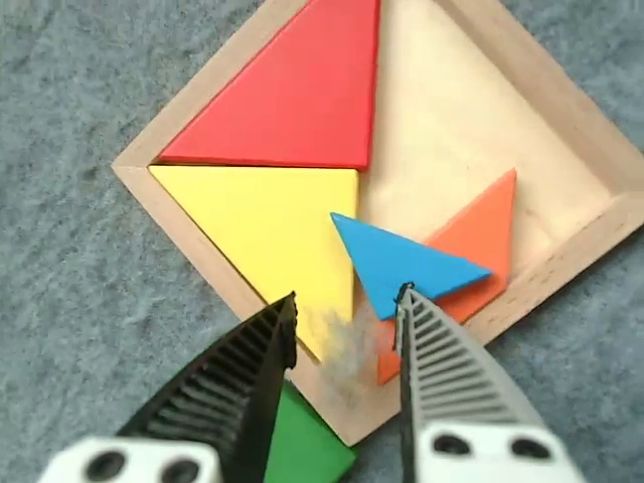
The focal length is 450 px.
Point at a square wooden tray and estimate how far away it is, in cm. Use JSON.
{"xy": [475, 103], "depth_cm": 13.5}
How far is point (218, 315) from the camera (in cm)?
15.6
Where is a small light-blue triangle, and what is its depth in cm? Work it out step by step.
Pixel: (389, 261)
Edge pixels: (383, 319), (412, 240)
Apparent size = sqrt((412 - 383)^2 + (319 - 240)^2) = 84 px
Actual size: about 2.4 cm
Depth = focal length * actual size / apparent size = 450 * 2.4 / 84 = 12.9 cm
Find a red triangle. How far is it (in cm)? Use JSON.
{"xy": [296, 110], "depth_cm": 13.8}
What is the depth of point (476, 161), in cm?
13.6
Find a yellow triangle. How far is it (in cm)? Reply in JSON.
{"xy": [265, 215], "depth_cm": 14.1}
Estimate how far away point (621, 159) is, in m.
0.12
